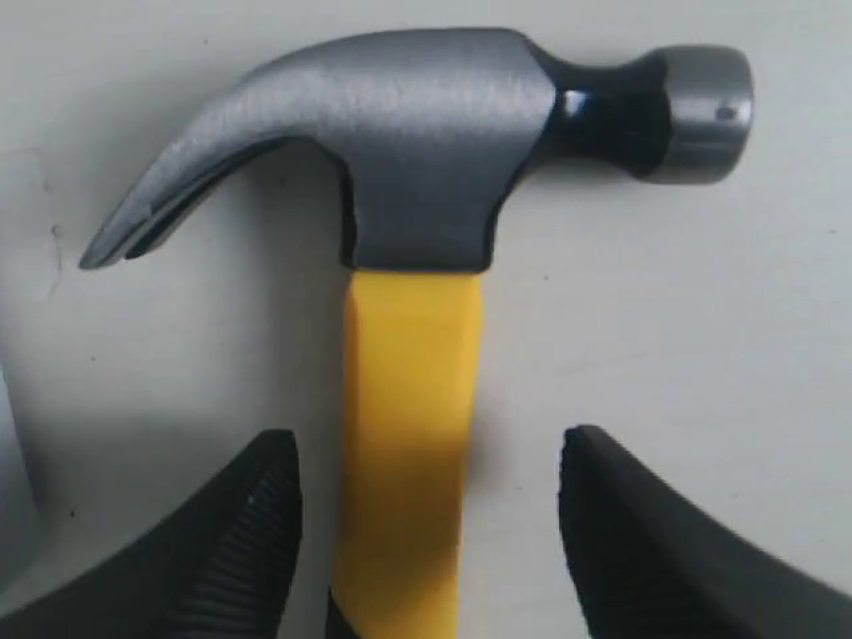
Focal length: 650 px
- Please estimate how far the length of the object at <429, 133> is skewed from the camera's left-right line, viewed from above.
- 1°
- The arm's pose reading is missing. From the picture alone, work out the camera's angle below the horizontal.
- 77°
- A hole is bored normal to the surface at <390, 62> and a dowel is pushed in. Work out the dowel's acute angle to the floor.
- 76°
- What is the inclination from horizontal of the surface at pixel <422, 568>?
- 12°
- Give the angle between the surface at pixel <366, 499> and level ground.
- 17°
